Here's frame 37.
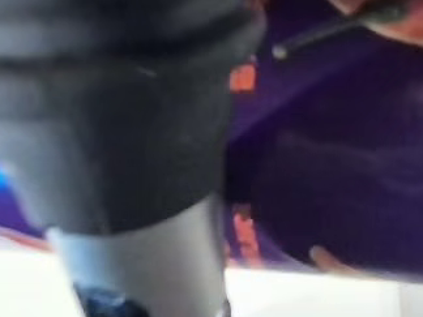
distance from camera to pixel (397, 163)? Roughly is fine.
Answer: 0.08 metres
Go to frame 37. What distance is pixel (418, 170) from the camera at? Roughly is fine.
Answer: 0.08 metres
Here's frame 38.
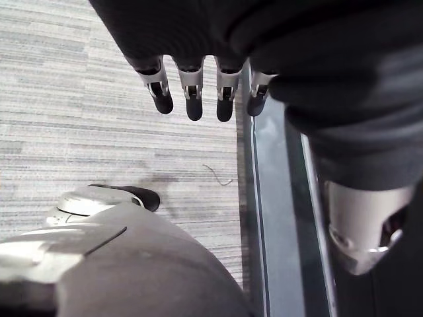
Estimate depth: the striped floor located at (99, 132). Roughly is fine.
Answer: 0.56 metres
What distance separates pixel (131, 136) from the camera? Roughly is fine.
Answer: 0.58 metres
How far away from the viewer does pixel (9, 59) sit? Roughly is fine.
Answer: 0.54 metres
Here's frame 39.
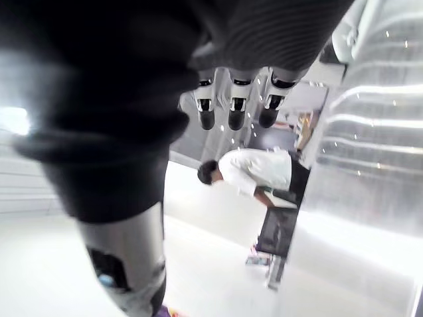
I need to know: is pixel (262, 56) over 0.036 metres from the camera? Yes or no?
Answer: yes
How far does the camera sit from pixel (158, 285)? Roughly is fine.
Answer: 0.09 metres
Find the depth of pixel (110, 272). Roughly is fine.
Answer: 0.07 metres
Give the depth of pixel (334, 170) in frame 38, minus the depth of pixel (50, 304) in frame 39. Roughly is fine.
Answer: -0.91 metres
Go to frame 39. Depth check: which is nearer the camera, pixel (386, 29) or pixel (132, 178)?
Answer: pixel (132, 178)
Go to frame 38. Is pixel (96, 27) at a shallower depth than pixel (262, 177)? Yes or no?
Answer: no
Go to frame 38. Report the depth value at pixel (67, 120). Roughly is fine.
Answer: 0.55 metres
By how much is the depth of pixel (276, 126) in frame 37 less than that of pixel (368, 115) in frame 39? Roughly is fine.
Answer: 0.24 metres
